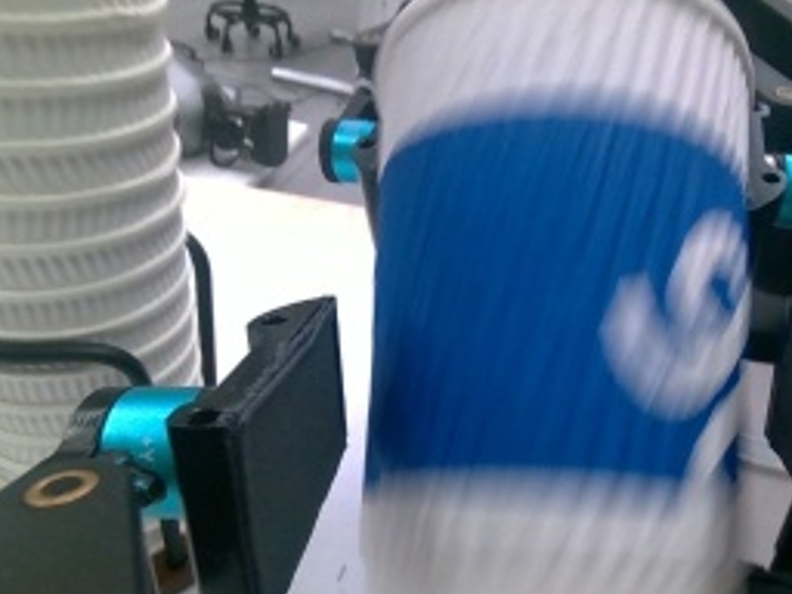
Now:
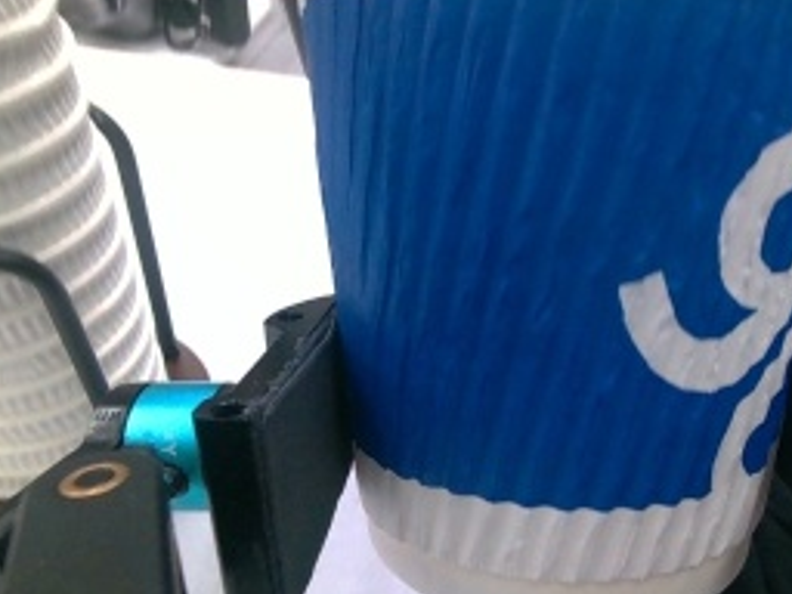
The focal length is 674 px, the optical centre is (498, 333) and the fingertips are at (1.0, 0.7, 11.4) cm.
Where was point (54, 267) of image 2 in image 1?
[144, 362]
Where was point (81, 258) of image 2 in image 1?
[164, 356]
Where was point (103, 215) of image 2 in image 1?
[185, 320]
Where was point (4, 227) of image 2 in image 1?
[112, 328]
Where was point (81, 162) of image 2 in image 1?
[177, 278]
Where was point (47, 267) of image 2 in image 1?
[140, 361]
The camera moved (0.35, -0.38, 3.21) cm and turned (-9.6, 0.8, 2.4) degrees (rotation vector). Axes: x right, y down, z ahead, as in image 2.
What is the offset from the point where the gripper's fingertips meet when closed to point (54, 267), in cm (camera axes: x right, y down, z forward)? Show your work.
In image 1: (144, 362)
Lens distortion: small
Corrected for the turn = (144, 362) rotated by (9.6, -0.8, -2.4) degrees = (129, 264)
Shift in x = 129 - 54 = 75 px
Pixels from centre = 129 - 498 = -369 px
Depth = (focal length × move right - pixels from centre × move ahead) / shift = (674 × 0.35 - (-369) × 3.21) / 75 = (235.9 - (-1184.49)) / 75 = 1420.39 / 75 = 18.9 cm
Right of the camera ≈ -12.6 cm
Down from the camera ≈ -1.9 cm
From the fingertips = (right, down, depth) - fingertips = (-12.6, -1.9, 18.9) - (1.0, 0.7, 11.4) = (-13.6, -2.6, 7.5) cm
Would the fingertips close on that exact spot? no
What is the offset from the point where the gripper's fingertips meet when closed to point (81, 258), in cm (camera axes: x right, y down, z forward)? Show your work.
In image 1: (164, 356)
Lens distortion: small
Corrected for the turn = (164, 356) rotated by (9.6, -0.8, -2.4) degrees = (149, 257)
Shift in x = 149 - 81 = 68 px
Pixels from centre = 149 - 498 = -349 px
Depth = (focal length × move right - pixels from centre × move ahead) / shift = (674 × 0.35 - (-349) × 3.21) / 68 = (235.9 - (-1120.29)) / 68 = 1356.19 / 68 = 19.9 cm
Right of the camera = (x - centre x) × depth / focal length = (81 - 498) × 19.9 / 674 = -12.3 cm
Down from the camera = (y - centre y) × depth / focal length = (258 - 333) × 19.9 / 674 = -2.2 cm
From the fingertips = (right, down, depth) - fingertips = (-12.3, -2.2, 19.9) - (1.0, 0.7, 11.4) = (-13.3, -2.9, 8.5) cm
Would the fingertips close on that exact spot? no
